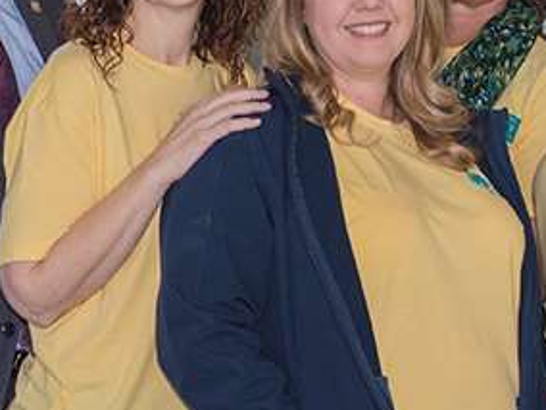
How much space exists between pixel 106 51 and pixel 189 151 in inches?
10.4

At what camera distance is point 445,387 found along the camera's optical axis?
263cm

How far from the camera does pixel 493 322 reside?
267cm

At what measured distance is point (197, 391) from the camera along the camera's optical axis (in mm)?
2502

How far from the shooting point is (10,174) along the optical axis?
2.68 m

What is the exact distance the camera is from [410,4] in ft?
8.84

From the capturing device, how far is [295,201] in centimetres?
253

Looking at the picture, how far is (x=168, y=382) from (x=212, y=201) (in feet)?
0.95

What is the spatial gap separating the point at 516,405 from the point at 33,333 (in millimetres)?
677

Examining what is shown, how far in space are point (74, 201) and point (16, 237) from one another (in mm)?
95

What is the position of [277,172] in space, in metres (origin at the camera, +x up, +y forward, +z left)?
(0.04, 2.54, -0.01)

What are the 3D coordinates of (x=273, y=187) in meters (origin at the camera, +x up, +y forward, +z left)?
(0.02, 2.53, 0.00)

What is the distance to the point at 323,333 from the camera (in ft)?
8.29

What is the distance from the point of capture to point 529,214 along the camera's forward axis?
2.95 metres

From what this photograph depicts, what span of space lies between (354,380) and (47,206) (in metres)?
0.48

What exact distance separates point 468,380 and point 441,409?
5 cm

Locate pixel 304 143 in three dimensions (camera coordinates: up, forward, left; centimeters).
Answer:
(8, 258, -4)

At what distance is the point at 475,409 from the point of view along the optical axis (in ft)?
8.72
